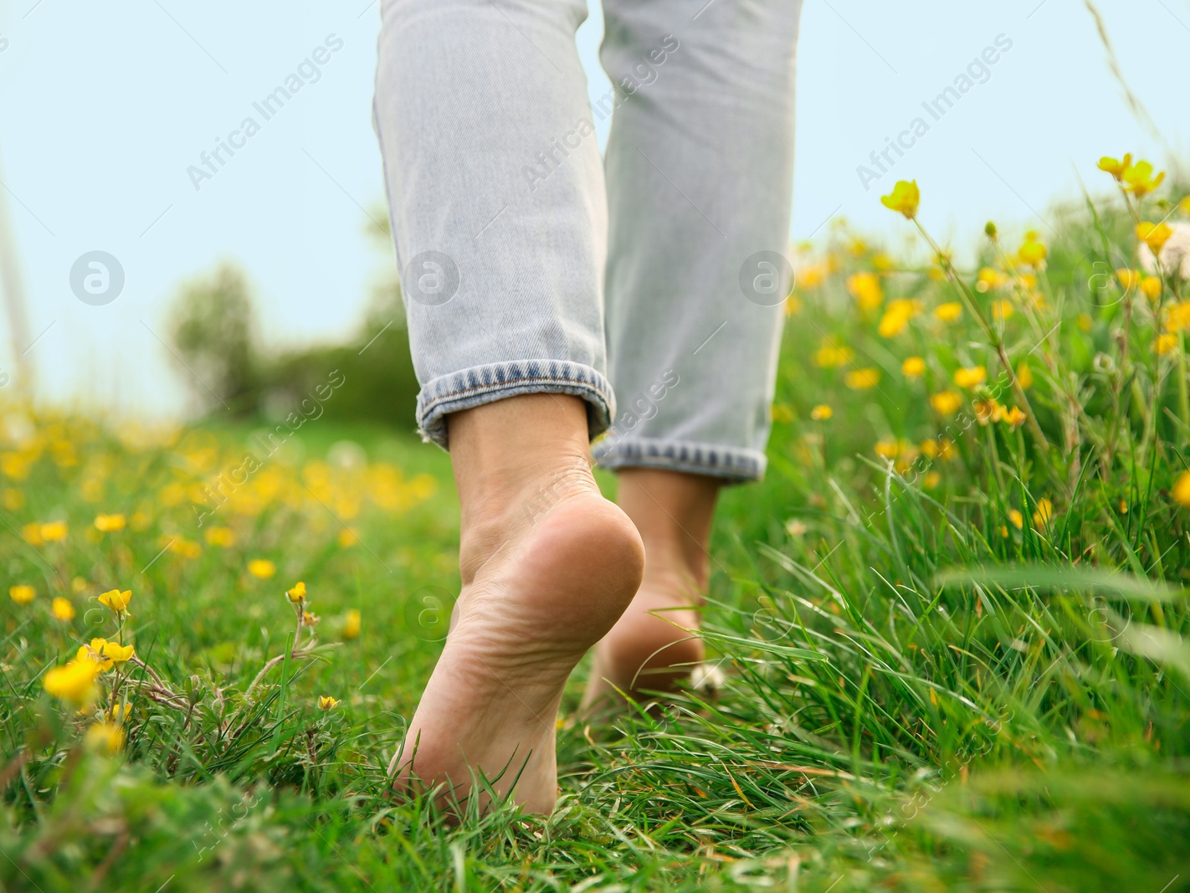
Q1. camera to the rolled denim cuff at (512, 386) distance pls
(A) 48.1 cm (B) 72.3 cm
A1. B

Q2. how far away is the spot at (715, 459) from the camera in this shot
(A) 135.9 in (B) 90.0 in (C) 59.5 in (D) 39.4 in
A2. D

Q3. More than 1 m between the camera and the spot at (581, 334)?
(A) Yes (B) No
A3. B

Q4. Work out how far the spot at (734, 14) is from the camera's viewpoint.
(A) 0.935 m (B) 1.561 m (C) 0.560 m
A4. A

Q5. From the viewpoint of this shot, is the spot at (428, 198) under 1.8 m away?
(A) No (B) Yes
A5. B

